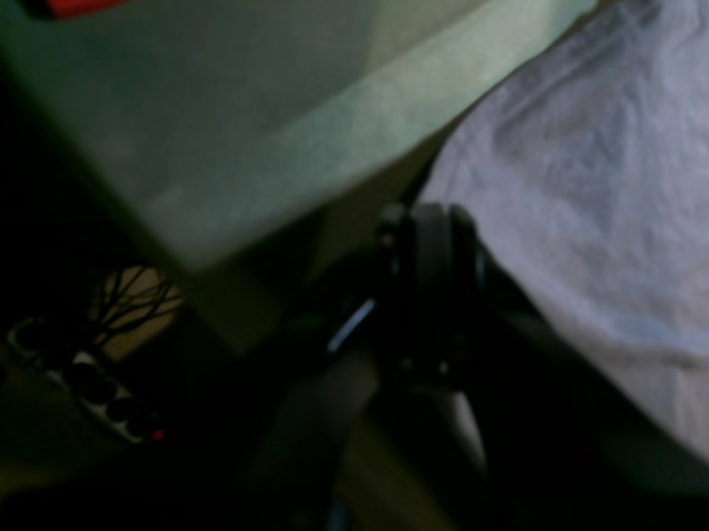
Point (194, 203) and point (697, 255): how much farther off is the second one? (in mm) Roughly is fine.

153 mm.

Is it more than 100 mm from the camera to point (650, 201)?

yes

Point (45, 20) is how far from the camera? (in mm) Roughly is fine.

138 mm.

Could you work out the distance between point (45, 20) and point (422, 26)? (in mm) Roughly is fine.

137 mm

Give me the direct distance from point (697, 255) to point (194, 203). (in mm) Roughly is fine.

Around 354 mm, point to point.

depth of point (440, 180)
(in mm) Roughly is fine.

That's 200 mm.

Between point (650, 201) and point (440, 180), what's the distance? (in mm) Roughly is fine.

Best guess: 182 mm.

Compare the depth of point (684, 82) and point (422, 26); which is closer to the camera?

Pretty sure it's point (422, 26).

